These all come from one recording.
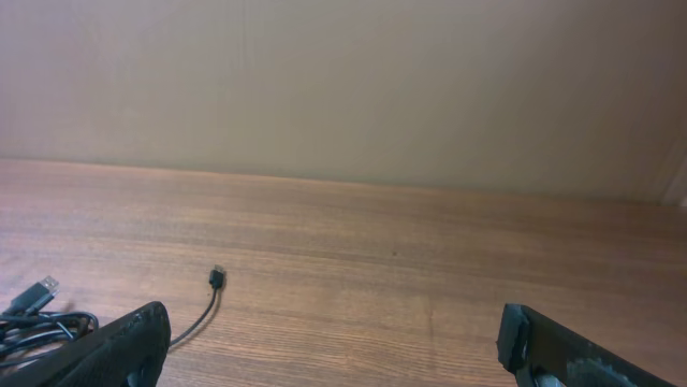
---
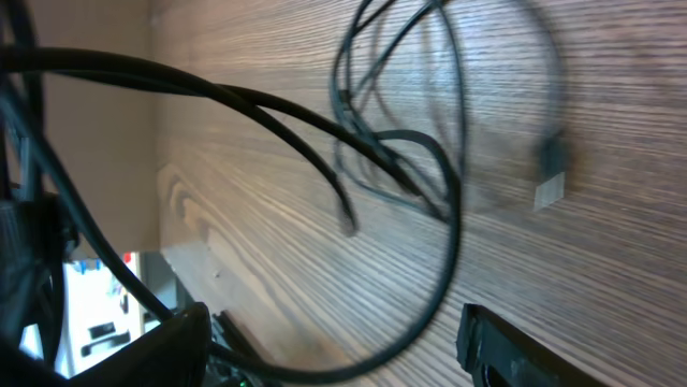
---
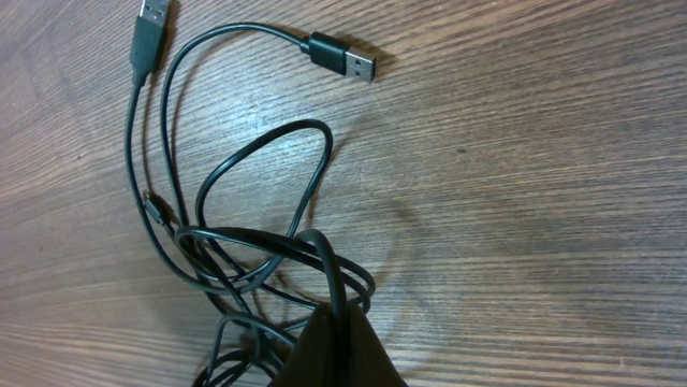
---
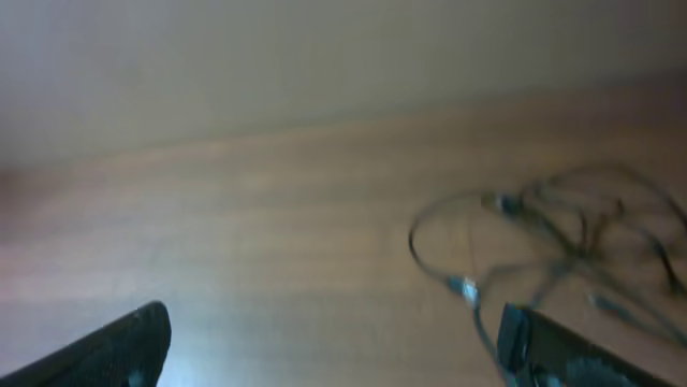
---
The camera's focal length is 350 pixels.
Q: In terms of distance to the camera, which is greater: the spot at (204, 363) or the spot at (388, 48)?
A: spot at (388, 48)
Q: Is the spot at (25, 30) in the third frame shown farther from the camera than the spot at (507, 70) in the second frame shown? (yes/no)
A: Yes
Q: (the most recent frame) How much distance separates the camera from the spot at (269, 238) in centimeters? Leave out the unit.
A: 48.5
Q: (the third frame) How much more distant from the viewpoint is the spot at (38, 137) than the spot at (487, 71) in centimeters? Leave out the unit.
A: 13.9
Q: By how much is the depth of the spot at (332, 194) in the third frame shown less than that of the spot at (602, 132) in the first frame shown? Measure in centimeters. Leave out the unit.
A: 39.9
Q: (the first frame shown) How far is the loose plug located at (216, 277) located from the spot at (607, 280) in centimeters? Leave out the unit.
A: 45.0
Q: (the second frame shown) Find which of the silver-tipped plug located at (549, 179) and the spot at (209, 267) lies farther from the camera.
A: spot at (209, 267)
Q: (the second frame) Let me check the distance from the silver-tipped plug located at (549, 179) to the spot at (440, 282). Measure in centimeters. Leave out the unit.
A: 9.1
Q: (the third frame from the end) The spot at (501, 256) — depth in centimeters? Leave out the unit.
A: 18.8
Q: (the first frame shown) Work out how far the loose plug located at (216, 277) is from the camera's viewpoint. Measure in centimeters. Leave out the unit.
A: 37.6
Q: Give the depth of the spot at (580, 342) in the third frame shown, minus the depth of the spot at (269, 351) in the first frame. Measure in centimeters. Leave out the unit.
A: -16.8
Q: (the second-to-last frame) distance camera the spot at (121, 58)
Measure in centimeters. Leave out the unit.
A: 21.2
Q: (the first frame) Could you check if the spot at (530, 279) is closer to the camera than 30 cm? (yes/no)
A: No
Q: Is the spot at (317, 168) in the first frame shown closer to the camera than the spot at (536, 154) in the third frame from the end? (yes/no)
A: No
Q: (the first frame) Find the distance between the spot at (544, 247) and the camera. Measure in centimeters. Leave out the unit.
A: 46.1
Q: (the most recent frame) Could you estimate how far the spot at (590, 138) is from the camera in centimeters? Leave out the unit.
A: 50.5
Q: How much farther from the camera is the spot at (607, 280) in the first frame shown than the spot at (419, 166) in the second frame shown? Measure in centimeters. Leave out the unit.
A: 18.1
